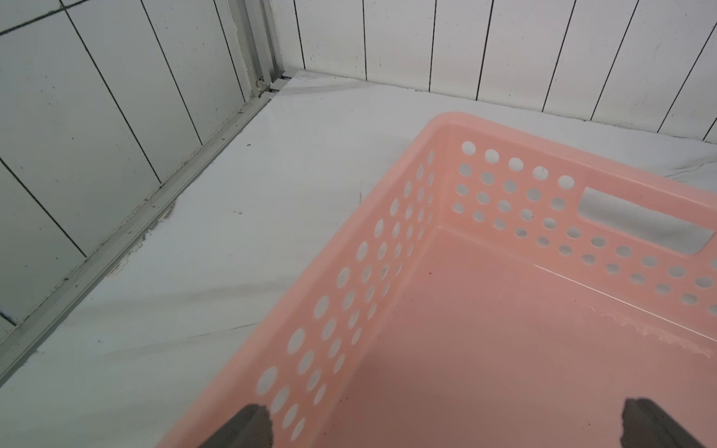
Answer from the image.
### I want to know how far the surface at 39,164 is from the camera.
~11.1 inches

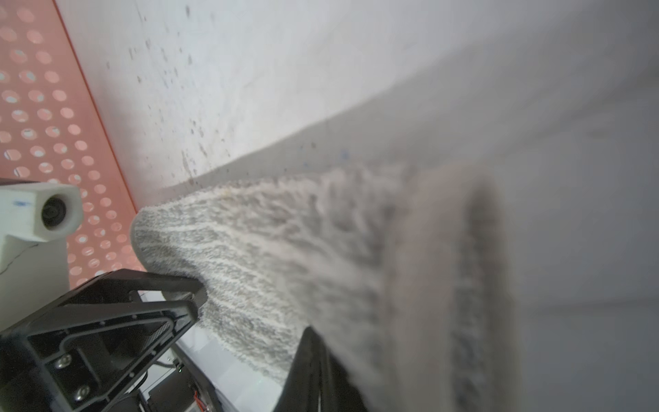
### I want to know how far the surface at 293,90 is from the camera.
~2.7 inches

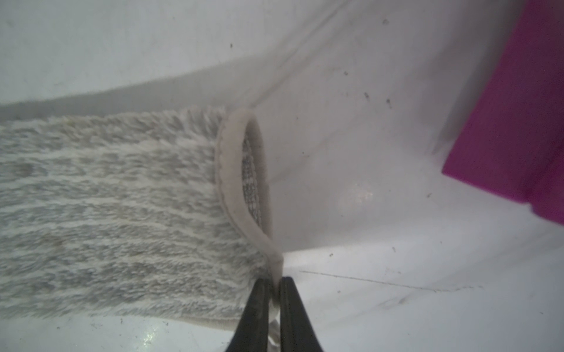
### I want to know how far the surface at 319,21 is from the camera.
~2.9 inches

